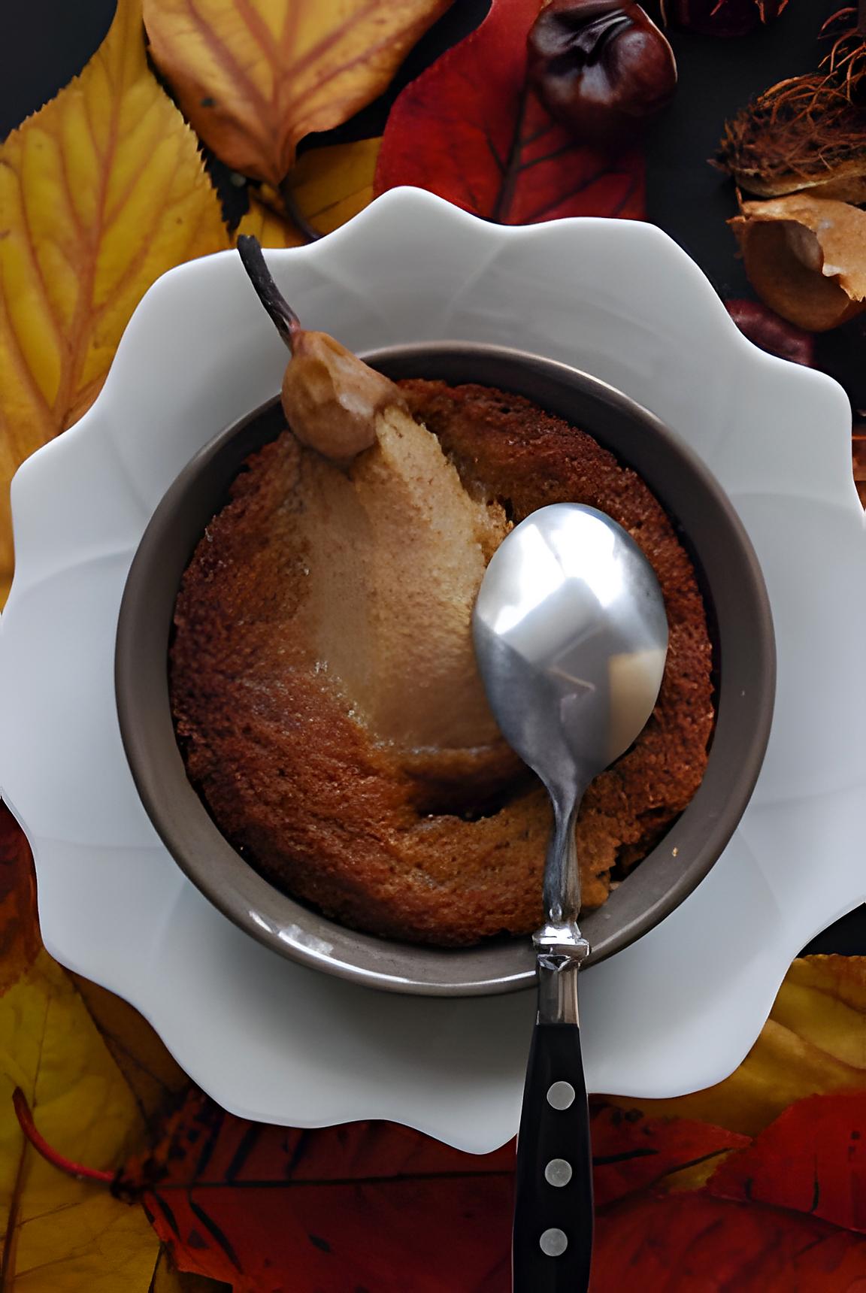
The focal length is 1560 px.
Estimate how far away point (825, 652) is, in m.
0.298
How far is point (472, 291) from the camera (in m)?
0.294
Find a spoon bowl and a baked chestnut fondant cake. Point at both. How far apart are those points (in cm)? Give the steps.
Spoon bowl: pixel (569, 640), depth ≈ 27.9 cm
Baked chestnut fondant cake: pixel (393, 655), depth ≈ 27.6 cm
Gap across the image ≈ 3.1 cm
Depth gap = 27.9 - 27.6 = 0.3 cm
Straight-line distance = sqrt(gap across the image^2 + depth gap^2) = sqrt(3.1^2 + 0.3^2) = 3.1 cm
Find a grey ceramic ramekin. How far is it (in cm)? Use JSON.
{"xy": [653, 870], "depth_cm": 28.0}
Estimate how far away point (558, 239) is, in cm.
29.1
